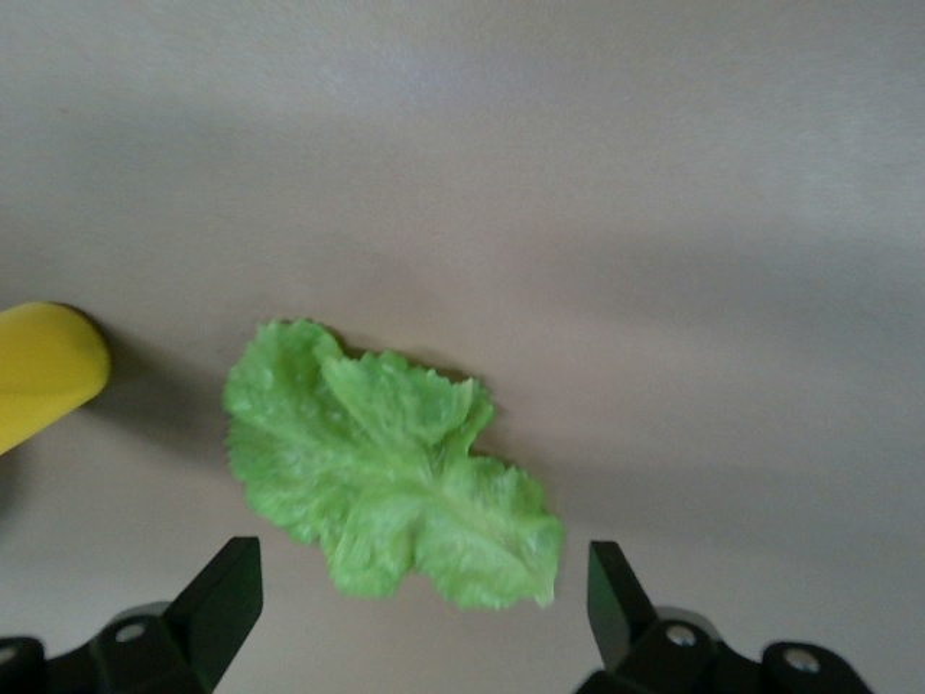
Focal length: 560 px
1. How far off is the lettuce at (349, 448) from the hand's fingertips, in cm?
8
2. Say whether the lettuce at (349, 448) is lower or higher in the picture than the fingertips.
higher
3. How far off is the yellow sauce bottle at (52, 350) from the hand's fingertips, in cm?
17
